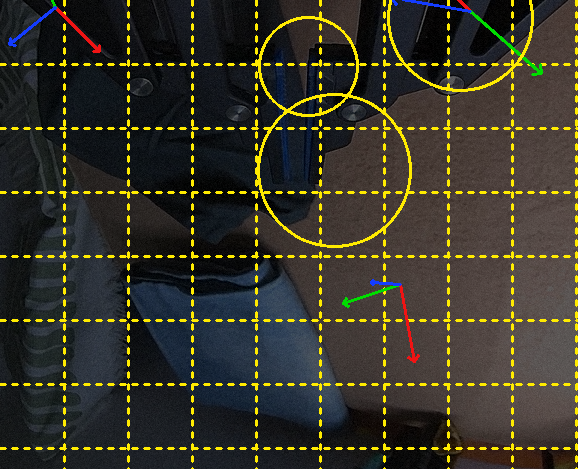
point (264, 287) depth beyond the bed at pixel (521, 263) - 9.2 centimetres
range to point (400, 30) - 5.3 centimetres
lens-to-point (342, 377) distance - 30.0 centimetres
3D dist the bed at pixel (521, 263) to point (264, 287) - 17.6 centimetres
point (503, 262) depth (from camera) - 14.7 centimetres
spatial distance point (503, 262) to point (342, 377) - 21.4 centimetres
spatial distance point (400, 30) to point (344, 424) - 39.2 centimetres
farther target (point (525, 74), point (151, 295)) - point (151, 295)
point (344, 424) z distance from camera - 33.0 centimetres
